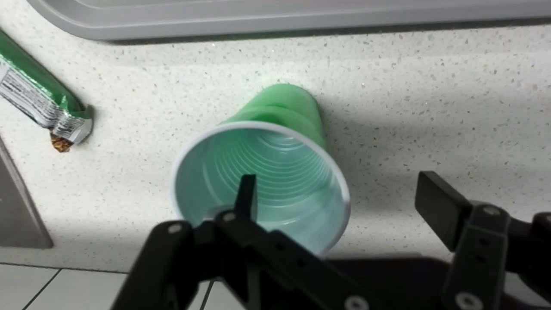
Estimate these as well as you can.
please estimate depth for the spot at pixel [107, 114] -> 27.8 cm
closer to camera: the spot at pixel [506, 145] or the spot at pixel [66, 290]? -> The spot at pixel [506, 145]
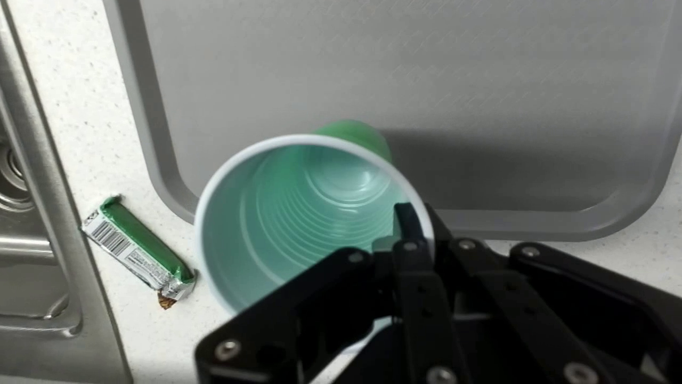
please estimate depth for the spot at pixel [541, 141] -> 29.9 cm
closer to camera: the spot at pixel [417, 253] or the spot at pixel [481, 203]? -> The spot at pixel [417, 253]
